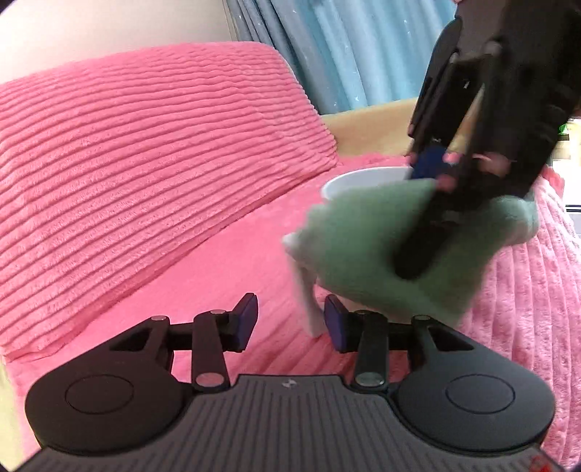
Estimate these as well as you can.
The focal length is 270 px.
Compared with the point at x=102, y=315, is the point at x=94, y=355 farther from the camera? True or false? false
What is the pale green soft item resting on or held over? It is over the pink ribbed seat of the sofa.
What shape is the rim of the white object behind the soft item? Its rim looks rounded, like part of an oval.
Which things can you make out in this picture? I can see a pink ribbed sofa, a pale green soft item, a white object with a rounded rim, a blue curtain and black gripper parts.
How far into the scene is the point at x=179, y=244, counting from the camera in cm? 37.9
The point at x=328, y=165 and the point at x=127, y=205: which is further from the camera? point at x=328, y=165
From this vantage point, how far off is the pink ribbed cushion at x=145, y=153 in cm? 34.5
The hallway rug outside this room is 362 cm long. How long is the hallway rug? 362 cm
